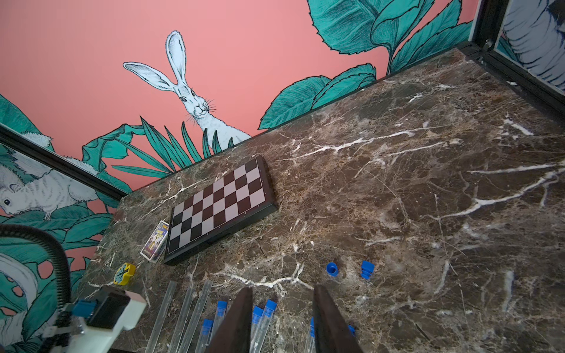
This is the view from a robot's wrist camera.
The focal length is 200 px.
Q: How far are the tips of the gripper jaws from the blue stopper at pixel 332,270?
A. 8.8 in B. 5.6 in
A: A
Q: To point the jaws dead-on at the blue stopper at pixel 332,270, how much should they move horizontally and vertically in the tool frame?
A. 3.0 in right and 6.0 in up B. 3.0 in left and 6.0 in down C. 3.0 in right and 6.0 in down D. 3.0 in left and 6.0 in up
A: C
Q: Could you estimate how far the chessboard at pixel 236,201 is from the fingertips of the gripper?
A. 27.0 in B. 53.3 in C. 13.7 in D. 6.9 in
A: C
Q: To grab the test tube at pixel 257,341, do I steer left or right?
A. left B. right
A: A
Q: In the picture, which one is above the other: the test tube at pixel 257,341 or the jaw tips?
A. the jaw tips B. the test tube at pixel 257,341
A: A
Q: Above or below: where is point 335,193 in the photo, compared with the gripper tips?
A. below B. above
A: B
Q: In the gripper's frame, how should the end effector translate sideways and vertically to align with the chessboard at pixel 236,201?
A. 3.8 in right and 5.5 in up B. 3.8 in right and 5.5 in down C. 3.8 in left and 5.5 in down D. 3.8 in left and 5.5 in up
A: C
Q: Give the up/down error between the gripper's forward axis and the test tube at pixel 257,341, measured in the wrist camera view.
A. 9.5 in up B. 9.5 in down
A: B
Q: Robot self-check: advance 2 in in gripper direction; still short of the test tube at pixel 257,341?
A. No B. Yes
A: B
